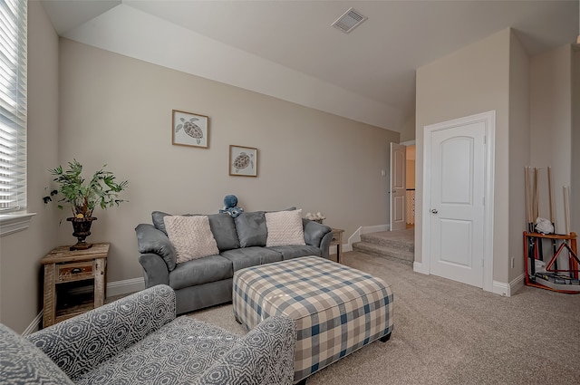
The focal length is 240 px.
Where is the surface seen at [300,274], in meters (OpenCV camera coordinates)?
(0.08, 0.66, 1.95)

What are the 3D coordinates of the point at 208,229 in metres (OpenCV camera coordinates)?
(-0.91, 0.42, 2.69)

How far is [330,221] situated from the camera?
4.48 m

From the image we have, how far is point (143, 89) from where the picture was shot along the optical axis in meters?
2.78

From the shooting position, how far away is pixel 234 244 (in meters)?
2.91

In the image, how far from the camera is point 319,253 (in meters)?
3.09

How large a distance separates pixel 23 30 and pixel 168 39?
51.4 inches

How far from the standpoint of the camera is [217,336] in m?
1.15

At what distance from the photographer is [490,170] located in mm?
2836

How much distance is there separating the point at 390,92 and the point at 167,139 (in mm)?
3819

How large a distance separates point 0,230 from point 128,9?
234 cm

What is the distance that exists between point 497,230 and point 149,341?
137 inches

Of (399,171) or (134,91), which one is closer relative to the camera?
(134,91)

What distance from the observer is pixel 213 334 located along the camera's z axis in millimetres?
1165

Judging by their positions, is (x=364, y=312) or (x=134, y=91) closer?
(x=364, y=312)

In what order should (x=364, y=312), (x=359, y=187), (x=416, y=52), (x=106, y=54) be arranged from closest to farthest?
1. (x=364, y=312)
2. (x=106, y=54)
3. (x=416, y=52)
4. (x=359, y=187)

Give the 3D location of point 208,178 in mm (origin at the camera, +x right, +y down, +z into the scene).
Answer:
(-1090, -195, 3217)

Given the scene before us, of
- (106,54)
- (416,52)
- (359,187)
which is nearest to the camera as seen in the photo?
(106,54)

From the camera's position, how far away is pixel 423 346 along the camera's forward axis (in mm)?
1763

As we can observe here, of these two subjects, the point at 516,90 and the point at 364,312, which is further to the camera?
the point at 516,90

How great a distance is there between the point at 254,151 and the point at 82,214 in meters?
2.11

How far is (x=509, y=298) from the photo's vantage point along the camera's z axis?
2.60 meters

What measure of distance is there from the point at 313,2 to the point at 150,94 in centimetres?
206
